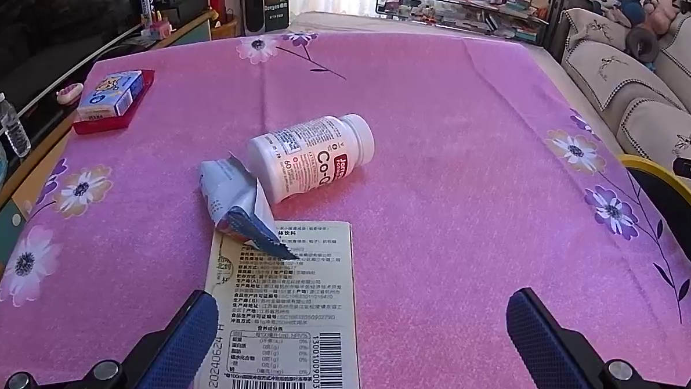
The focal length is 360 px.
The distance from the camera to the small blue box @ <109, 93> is 29.9 cm.
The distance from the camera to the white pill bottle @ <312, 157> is 22.7 cm.
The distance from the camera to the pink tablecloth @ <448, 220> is 24.8 cm.
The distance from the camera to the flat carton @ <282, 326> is 15.3 cm.
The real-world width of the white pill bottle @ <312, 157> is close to 4.4 cm.
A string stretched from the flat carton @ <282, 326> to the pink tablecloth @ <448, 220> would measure 14.3 cm.
